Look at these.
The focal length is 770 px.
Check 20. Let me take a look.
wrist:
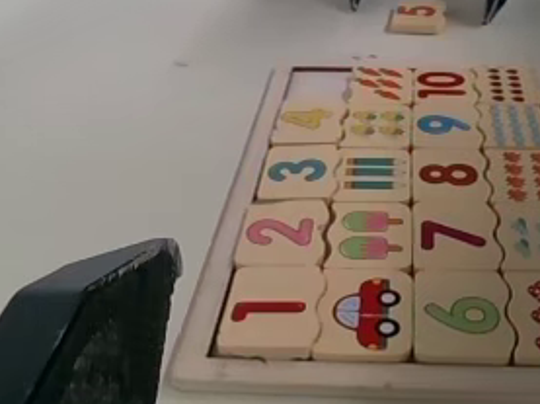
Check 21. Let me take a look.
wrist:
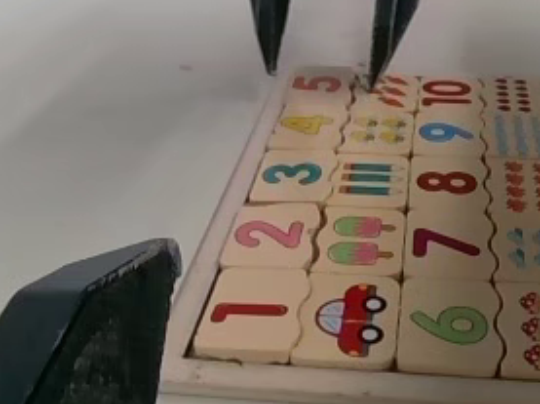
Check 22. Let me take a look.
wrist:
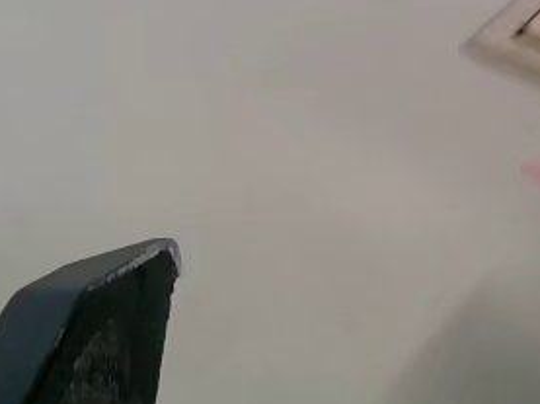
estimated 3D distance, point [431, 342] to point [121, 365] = 6.9cm.
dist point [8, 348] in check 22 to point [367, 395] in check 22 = 7.2cm.
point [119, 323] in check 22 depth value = 8.4cm.
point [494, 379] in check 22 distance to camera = 13.1cm.
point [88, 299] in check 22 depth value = 7.6cm.
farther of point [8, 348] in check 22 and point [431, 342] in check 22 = Point [431, 342] in check 22.
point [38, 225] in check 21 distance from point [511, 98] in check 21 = 19.6cm.
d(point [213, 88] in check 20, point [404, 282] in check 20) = 16.0cm.
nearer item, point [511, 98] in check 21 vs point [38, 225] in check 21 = Point [38, 225] in check 21.
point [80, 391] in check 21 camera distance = 7.2cm.
